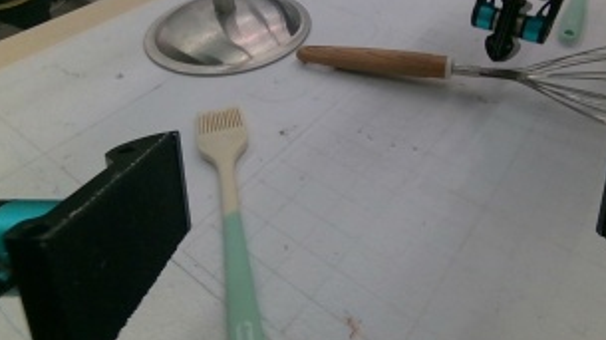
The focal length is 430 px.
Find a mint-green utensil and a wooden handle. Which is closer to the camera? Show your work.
Mint-green utensil: pixel (221, 130), depth: about 28.5 cm
Wooden handle: pixel (366, 60), depth: about 32.8 cm
Comparison: 28.5 < 32.8
Closer to the camera: mint-green utensil
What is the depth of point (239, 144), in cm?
27.6
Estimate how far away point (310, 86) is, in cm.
33.1
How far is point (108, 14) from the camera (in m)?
0.424
